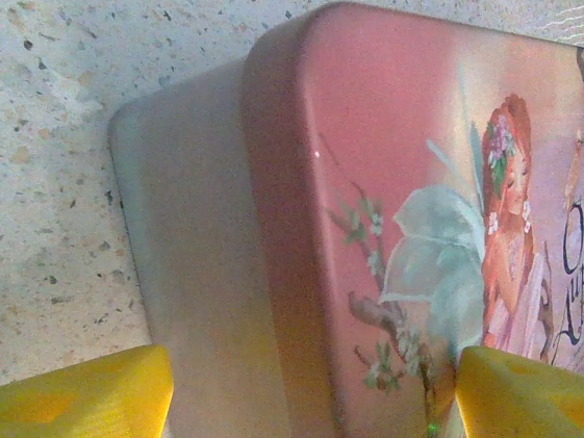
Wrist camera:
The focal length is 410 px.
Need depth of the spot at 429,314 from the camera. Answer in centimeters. 7.9 centimeters
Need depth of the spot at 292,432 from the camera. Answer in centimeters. 7.5 centimeters
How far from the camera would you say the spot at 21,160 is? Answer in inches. 4.1 inches
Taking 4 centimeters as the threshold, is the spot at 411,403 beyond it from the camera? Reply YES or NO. YES
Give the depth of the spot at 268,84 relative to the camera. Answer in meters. 0.060 meters
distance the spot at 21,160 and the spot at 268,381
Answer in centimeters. 8.3 centimeters
